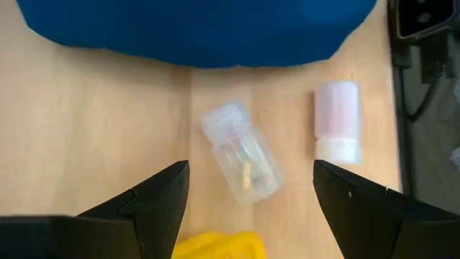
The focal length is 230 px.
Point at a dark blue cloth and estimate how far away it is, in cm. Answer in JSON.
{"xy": [194, 29], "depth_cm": 11.8}
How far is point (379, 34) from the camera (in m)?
0.227
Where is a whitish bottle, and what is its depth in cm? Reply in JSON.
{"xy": [336, 123], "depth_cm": 16.2}
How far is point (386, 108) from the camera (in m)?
0.213
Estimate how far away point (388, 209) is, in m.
0.062
